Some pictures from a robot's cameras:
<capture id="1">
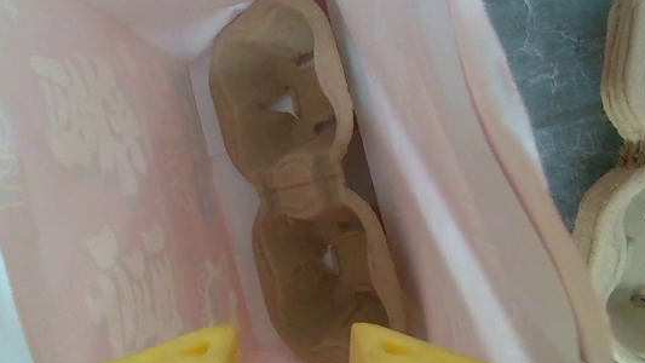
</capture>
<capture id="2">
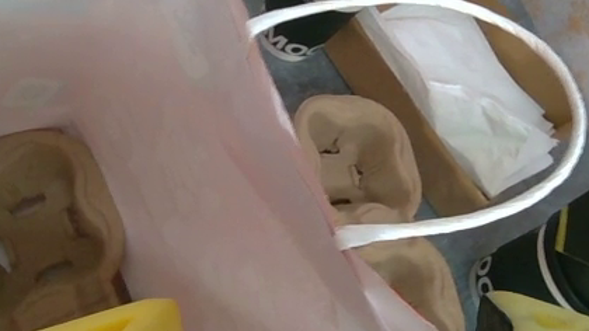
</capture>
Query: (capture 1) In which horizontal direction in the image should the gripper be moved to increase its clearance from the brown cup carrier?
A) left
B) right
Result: A)
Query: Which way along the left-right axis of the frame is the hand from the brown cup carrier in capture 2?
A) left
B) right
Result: B)
